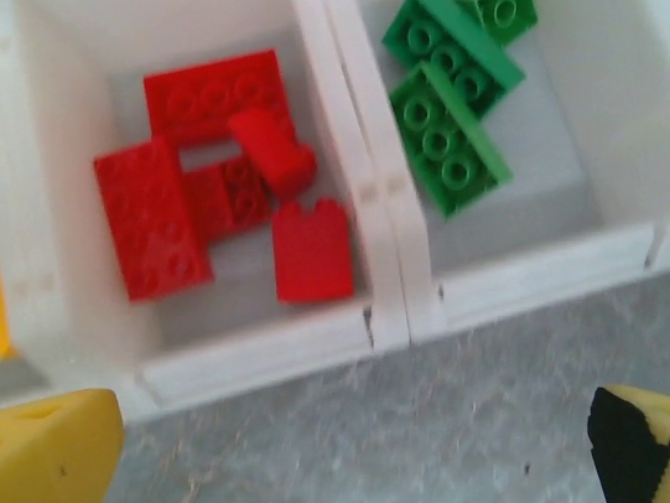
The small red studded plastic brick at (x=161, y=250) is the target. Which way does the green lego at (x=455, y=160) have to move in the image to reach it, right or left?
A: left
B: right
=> A
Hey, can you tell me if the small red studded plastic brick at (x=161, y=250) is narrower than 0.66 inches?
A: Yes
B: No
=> B
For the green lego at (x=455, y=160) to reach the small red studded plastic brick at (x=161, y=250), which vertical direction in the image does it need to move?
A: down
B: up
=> A
